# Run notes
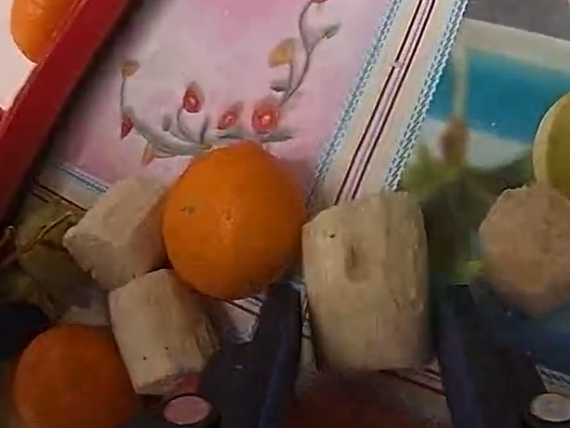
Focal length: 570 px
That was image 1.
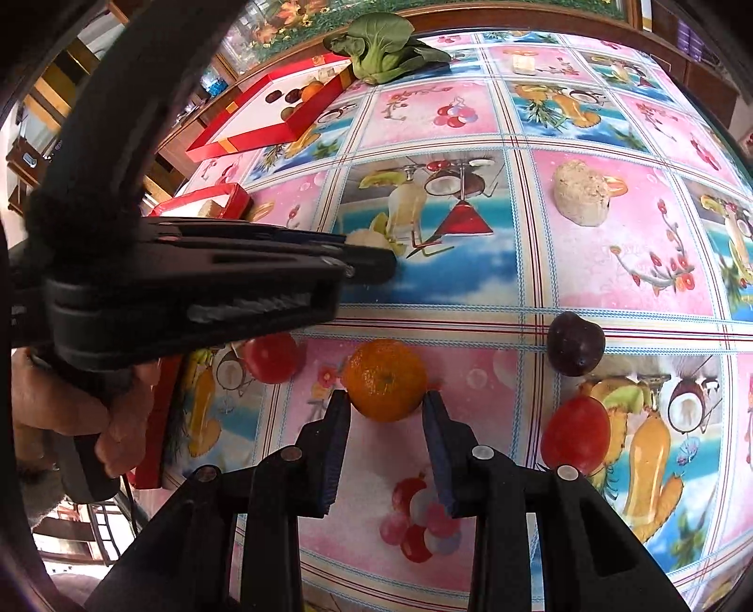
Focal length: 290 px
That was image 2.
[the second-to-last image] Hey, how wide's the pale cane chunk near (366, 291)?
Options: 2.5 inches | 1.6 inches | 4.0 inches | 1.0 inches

1.0 inches

